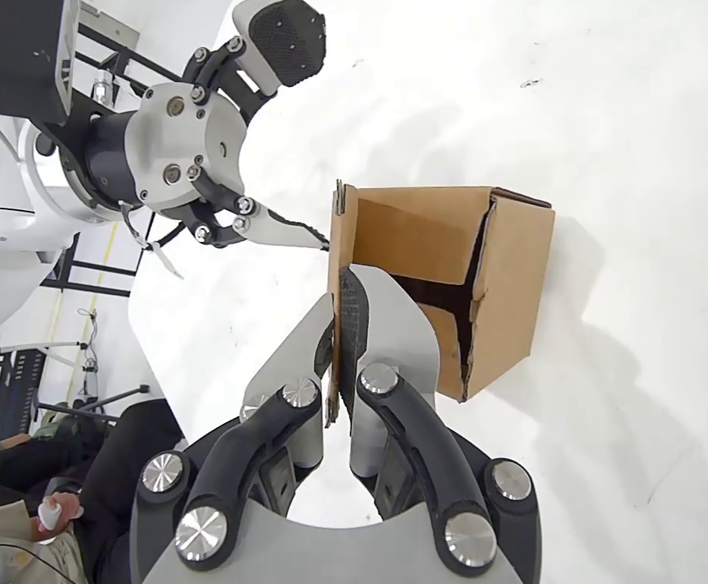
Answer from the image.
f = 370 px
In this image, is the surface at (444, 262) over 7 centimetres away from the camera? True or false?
True
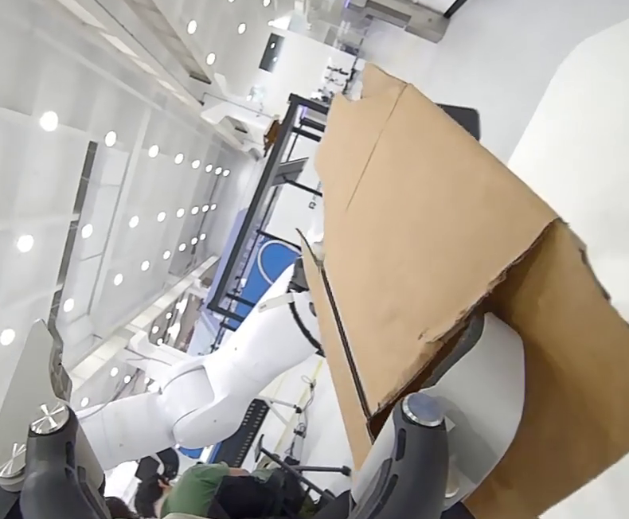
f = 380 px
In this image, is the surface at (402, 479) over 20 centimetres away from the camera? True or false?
False
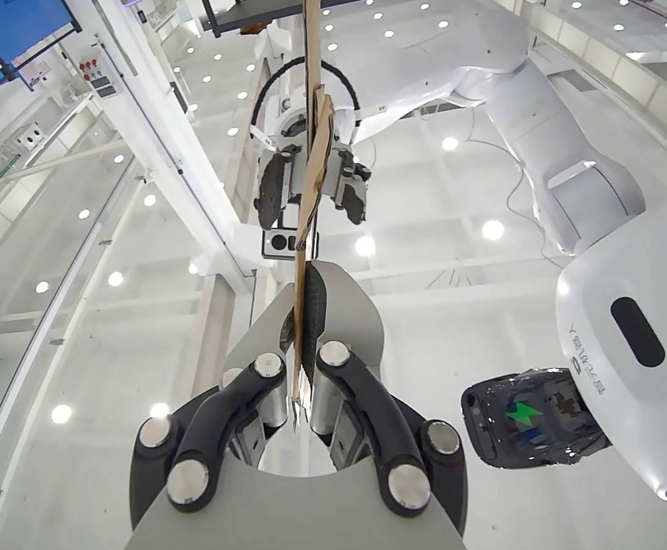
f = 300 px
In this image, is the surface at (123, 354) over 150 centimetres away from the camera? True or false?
True
